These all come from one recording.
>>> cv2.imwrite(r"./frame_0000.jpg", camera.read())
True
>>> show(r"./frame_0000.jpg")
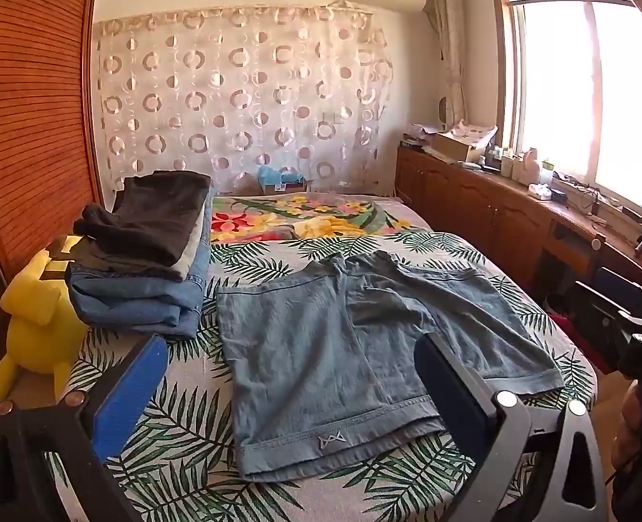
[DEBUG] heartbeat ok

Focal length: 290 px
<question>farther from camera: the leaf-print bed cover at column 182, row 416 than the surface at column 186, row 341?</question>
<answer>no</answer>
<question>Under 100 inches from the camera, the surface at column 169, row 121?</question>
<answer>yes</answer>
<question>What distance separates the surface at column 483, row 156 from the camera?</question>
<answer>68.3 inches</answer>
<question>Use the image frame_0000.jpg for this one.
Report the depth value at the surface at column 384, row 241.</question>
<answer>22.1 inches</answer>
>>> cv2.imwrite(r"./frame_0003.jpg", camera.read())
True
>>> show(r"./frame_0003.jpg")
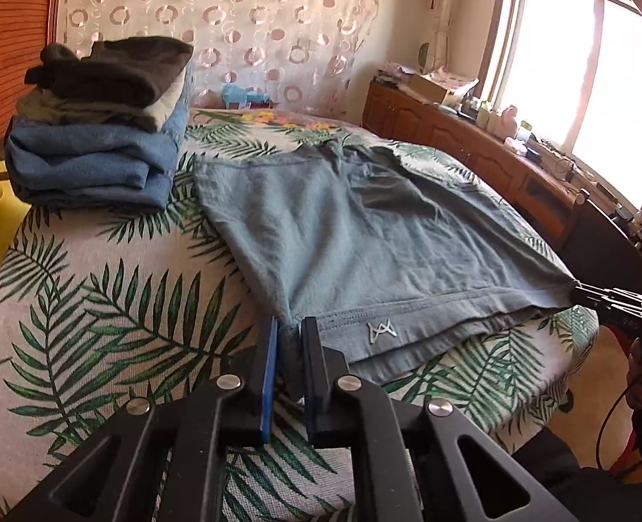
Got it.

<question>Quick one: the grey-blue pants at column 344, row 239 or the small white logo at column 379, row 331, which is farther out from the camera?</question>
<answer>the grey-blue pants</answer>
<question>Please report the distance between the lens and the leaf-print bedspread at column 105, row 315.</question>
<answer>5.6 inches</answer>
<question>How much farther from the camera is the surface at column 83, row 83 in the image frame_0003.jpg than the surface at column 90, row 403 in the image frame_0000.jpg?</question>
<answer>3.5 inches</answer>
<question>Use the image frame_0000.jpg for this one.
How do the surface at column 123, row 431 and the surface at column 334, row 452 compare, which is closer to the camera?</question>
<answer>the surface at column 123, row 431</answer>
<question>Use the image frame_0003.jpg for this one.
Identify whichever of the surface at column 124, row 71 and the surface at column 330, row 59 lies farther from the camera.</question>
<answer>the surface at column 330, row 59</answer>
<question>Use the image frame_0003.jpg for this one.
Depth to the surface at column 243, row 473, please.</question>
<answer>4.2 inches</answer>
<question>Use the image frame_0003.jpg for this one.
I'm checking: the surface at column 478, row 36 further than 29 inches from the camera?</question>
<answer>yes</answer>
